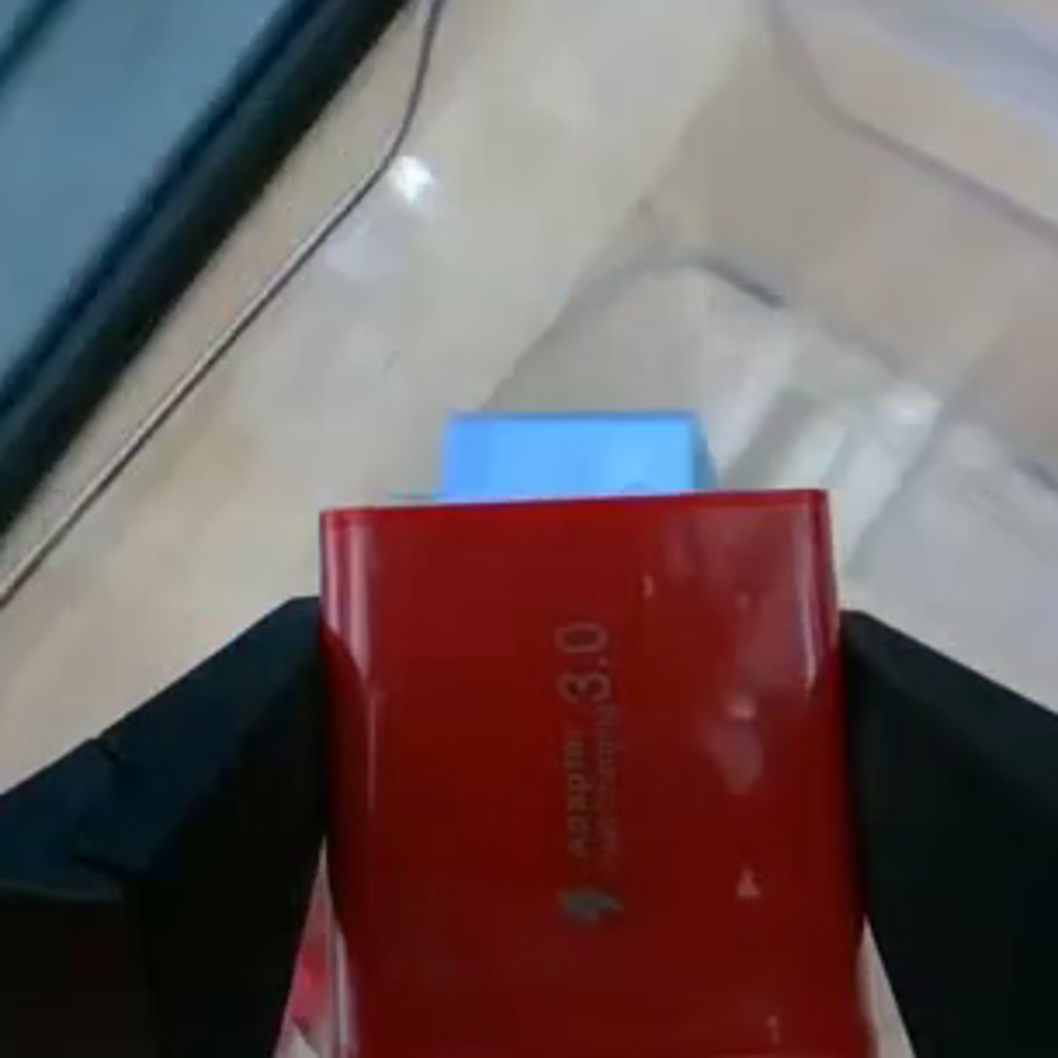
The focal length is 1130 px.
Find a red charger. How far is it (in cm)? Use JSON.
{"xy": [591, 827], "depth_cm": 9.1}
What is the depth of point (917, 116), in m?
0.276
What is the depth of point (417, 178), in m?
0.315
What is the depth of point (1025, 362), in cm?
25.0
